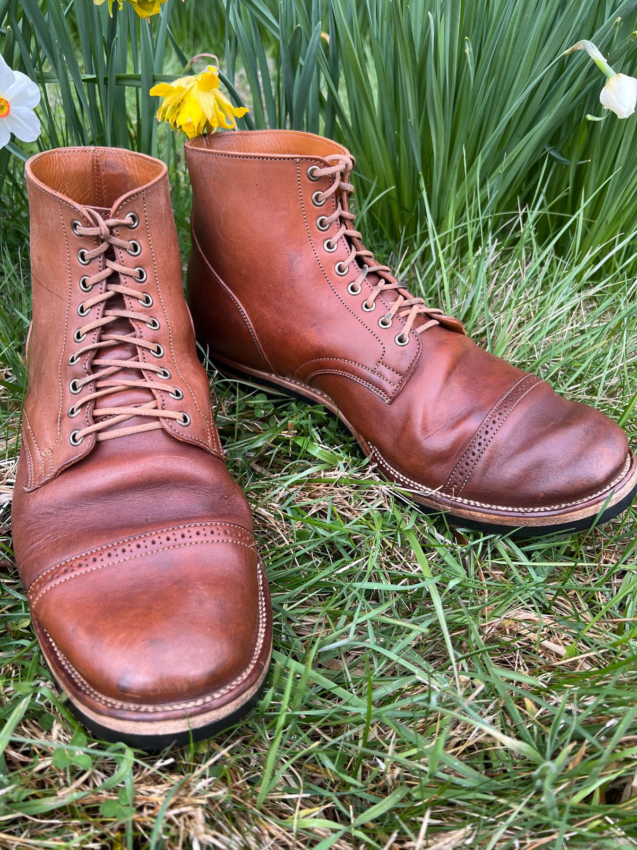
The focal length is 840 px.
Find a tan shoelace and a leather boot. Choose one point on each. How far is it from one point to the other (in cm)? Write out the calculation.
Tan shoelace: pixel (112, 339), depth ≈ 38.6 cm
Leather boot: pixel (127, 467), depth ≈ 35.7 cm
Gap in the image plane ≈ 5.8 cm
Depth gap = 38.6 - 35.7 = 2.9 cm
Total distance = √(gap in the image plane² + depth gap²) = √(5.8² + 2.9²) = 6.5 cm
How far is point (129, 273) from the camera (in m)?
0.39
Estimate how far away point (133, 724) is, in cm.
29.9
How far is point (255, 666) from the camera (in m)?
0.32
